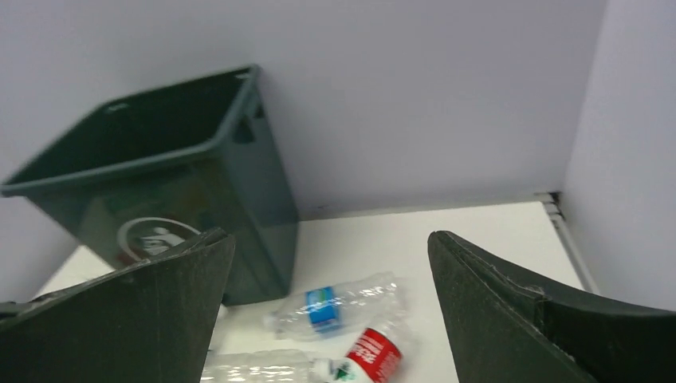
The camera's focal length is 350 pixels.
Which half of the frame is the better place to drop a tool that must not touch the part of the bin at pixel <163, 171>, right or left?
right
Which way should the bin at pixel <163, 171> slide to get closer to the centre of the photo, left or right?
right
